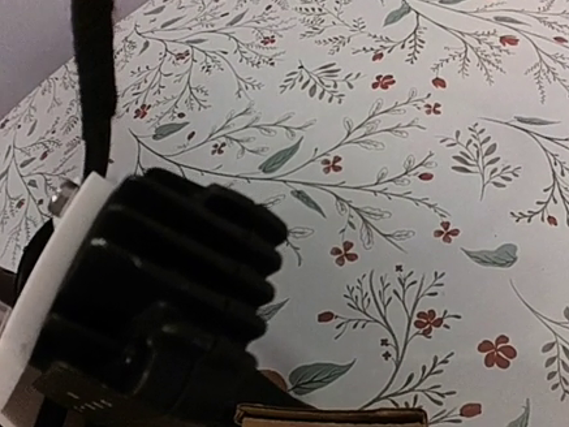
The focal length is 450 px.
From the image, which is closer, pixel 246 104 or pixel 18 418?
pixel 18 418

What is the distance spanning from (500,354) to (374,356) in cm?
5.8

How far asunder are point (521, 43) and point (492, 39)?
22mm

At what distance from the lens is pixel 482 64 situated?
0.279 metres

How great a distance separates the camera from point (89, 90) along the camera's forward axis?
2.57 inches

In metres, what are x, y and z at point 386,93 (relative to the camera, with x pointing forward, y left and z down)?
(0.290, -0.068, -0.082)

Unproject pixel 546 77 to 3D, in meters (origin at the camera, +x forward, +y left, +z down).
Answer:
(0.255, -0.176, -0.094)

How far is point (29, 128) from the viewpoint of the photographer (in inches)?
17.28

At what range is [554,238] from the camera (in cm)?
19.6

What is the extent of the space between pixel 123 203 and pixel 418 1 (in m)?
0.371

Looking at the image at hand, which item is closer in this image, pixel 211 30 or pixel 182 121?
pixel 182 121

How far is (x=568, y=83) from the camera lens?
246mm

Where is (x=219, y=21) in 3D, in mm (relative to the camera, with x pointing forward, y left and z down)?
(425, 70, -196)

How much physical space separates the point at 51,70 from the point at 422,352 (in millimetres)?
573

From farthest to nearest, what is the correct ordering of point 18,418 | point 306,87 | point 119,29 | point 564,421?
point 119,29 > point 306,87 > point 564,421 > point 18,418

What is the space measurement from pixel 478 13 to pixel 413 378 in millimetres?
289

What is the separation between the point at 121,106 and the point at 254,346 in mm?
276

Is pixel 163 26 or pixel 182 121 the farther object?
pixel 163 26

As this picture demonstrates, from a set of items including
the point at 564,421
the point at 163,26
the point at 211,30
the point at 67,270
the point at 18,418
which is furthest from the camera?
the point at 163,26

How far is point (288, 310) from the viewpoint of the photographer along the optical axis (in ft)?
0.731

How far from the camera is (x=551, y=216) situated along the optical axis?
203mm

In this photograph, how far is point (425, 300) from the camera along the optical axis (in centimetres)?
20.2

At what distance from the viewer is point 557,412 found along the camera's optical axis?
0.152 meters
